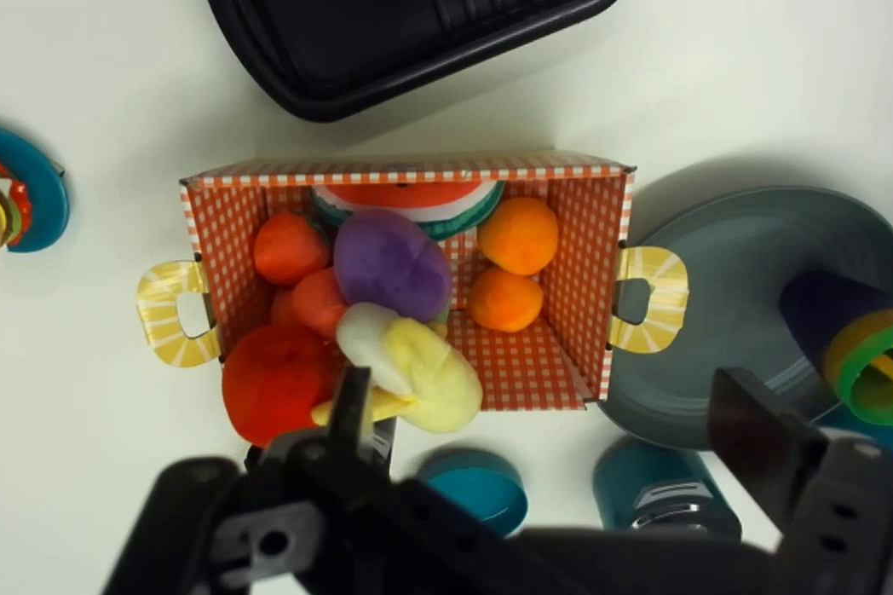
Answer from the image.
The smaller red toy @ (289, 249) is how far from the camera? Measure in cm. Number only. 42.2
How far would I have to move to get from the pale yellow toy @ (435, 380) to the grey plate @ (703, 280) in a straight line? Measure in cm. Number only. 26.2
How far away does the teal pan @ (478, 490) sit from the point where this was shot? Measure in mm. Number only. 620
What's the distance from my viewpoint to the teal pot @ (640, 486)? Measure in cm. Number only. 54.5
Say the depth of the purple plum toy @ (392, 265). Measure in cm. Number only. 37.2
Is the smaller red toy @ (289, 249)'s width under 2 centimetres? Nope.
